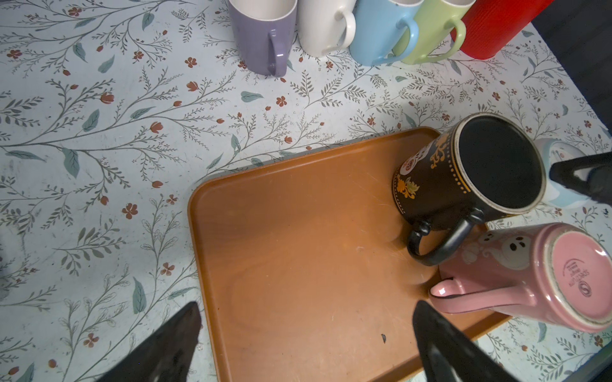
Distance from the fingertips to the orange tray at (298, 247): 6.9 in.
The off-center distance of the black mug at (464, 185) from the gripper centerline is 5.9 in right.
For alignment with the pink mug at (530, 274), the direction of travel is right.
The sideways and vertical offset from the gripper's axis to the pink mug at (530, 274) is 7.8 in right and 2.3 in down.
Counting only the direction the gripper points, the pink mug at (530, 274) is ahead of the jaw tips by 2.9 in.
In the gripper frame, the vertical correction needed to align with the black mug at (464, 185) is 0.1 in up.
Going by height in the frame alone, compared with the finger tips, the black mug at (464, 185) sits higher.
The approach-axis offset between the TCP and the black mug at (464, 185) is 4.6 in.
